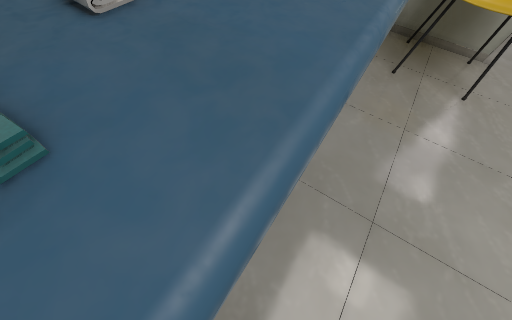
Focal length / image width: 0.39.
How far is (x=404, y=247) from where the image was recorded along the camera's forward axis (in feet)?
2.660

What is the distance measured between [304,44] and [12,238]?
0.309 metres

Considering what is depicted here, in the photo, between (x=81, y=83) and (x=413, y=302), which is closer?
(x=81, y=83)

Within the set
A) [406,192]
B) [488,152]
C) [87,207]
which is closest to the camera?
[87,207]

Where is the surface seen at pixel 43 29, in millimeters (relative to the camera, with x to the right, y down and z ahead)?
(-246, -151, 245)

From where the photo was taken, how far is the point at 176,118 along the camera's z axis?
185 millimetres

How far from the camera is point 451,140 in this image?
1.118m

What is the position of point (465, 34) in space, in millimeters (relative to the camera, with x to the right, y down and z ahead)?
(1480, -886, 1497)

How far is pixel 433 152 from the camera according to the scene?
1068 millimetres

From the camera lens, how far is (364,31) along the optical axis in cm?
28.8

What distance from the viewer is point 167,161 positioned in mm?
161

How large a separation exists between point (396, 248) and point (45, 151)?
100.9 cm

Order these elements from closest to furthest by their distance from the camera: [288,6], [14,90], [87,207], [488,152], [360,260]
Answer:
[87,207] < [14,90] < [288,6] < [360,260] < [488,152]

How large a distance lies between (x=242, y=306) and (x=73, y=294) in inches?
27.45

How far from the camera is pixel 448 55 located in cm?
156.8

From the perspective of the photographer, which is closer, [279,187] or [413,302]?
[279,187]

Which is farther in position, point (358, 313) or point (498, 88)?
point (498, 88)

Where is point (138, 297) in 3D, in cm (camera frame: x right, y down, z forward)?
(-6.4, 7.5, 11.5)

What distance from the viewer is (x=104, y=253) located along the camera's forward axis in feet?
0.412

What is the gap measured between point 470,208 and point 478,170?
244 millimetres

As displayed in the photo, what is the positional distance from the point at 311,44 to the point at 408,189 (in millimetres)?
959

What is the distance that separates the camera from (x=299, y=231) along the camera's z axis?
0.820 metres

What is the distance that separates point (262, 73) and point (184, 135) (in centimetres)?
10.9
